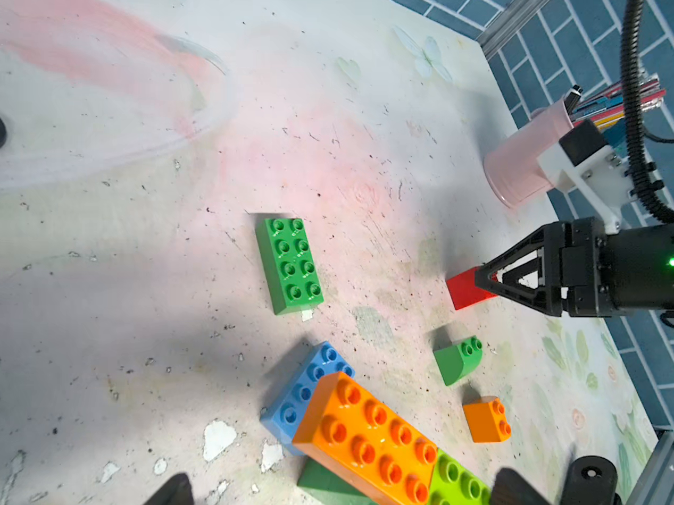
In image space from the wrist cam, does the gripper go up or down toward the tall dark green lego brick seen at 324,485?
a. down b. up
a
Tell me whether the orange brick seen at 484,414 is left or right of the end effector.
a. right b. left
a
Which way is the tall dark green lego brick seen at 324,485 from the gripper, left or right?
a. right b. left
b
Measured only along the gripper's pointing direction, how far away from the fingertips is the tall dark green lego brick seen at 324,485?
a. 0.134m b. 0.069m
b
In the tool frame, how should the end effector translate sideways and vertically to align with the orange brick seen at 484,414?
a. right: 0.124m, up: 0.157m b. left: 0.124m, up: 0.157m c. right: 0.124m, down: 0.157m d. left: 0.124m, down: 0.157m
c
